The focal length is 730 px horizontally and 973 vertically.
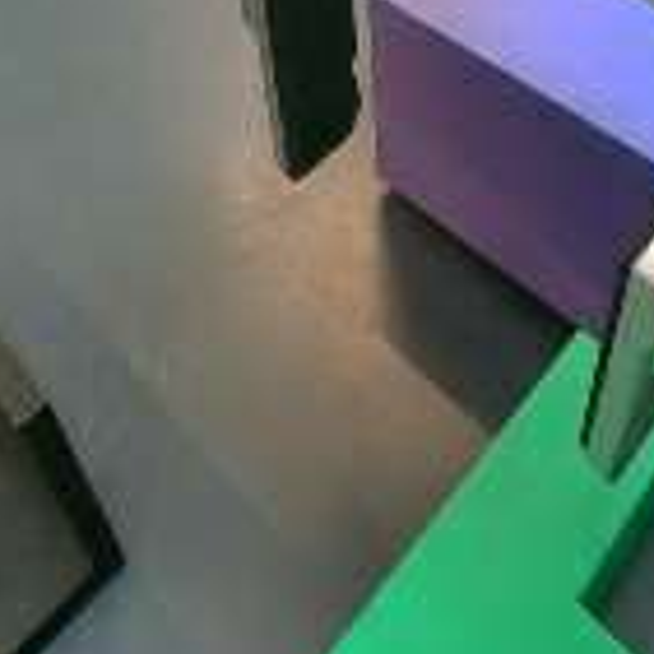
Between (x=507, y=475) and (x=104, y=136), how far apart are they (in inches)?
7.35

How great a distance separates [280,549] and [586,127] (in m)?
0.11

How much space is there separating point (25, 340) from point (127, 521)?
63 millimetres

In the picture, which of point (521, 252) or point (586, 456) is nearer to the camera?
point (586, 456)

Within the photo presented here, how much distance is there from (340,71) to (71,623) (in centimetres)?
11.8

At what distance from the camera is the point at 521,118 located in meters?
0.18

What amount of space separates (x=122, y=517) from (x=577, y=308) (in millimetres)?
129

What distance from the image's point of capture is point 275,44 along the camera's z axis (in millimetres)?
162

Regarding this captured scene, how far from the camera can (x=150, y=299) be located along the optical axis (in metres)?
0.23

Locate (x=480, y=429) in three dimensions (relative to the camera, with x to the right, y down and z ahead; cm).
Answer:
(4.2, 2.1, 19.2)

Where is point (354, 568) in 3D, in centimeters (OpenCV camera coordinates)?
(0.7, 4.4, 17.5)

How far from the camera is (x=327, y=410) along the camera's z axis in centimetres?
20.1

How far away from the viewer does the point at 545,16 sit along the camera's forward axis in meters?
0.19

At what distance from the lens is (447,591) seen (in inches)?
5.40

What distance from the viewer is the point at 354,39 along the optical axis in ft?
0.58

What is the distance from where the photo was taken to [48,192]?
0.26 meters

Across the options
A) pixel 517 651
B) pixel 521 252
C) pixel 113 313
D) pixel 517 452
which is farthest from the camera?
pixel 113 313

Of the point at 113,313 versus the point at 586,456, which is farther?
the point at 113,313

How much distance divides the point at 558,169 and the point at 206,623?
12.1 centimetres

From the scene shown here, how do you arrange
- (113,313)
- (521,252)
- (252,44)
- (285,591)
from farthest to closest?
(252,44), (113,313), (521,252), (285,591)

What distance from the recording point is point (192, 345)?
0.22 m

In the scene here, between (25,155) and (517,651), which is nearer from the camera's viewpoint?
(517,651)

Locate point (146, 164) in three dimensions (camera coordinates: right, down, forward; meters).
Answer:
(-0.062, -0.042, 0.265)
